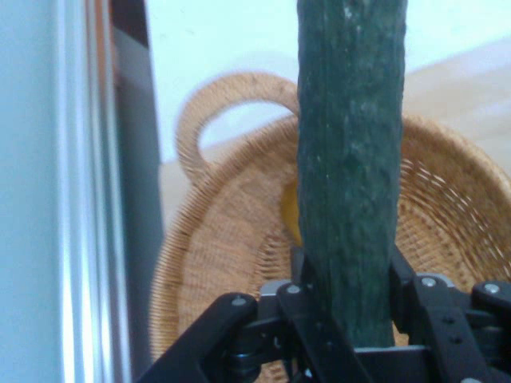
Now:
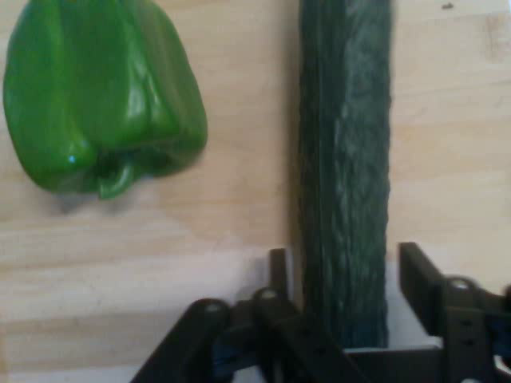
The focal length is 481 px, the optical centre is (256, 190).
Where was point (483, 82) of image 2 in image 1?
out of view
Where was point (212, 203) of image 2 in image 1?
out of view
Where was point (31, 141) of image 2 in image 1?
out of view
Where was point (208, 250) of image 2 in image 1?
out of view
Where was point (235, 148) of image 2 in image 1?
out of view
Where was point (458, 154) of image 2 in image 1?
out of view
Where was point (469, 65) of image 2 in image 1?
out of view
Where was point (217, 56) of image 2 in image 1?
out of view
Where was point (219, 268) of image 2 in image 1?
out of view
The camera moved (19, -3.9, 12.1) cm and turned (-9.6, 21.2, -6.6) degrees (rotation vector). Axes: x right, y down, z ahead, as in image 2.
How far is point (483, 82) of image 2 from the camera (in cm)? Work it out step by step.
Match in image 1: out of view, so can't triangulate
Depth ≈ 21.9 cm
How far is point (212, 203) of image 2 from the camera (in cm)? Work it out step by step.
Match in image 1: out of view, so can't triangulate
Depth ≈ 22.6 cm
